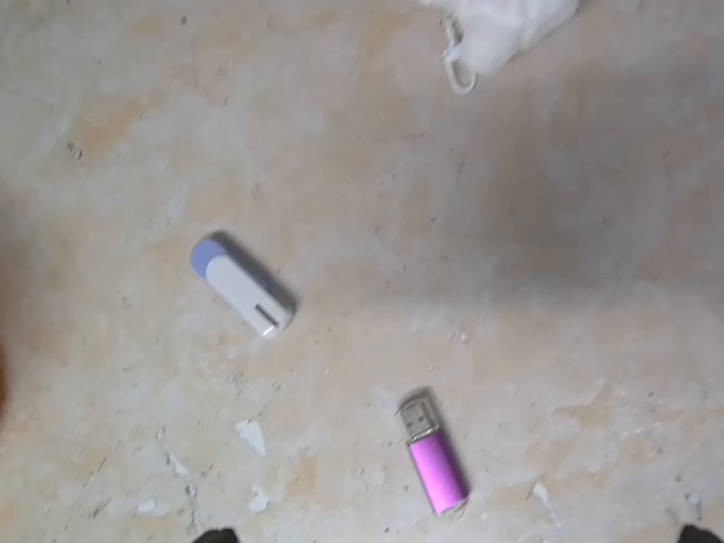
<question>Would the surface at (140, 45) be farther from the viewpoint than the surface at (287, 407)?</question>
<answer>Yes</answer>
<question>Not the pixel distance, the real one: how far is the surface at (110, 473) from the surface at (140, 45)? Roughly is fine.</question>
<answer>9 inches</answer>
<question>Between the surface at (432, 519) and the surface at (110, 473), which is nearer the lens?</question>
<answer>The surface at (432, 519)</answer>
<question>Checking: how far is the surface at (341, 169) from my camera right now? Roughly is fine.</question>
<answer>10 inches</answer>
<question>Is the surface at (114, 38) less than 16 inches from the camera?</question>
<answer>Yes</answer>
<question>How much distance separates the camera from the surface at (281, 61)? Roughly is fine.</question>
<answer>10 inches</answer>
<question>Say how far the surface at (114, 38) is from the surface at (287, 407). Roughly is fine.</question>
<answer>9 inches</answer>
